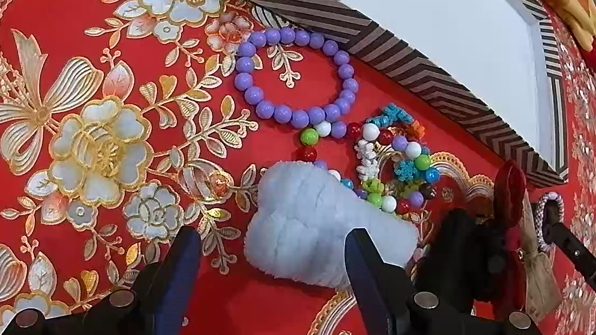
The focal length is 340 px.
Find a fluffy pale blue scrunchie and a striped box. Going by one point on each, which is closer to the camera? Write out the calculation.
Fluffy pale blue scrunchie: at (309, 231), depth ≈ 12.9 cm
Striped box: at (325, 3), depth ≈ 15.8 cm
Compare the depths: 12.9 < 15.8
Closer to the camera: fluffy pale blue scrunchie
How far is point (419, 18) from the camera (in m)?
0.226
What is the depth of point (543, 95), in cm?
27.4
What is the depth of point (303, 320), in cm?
16.1
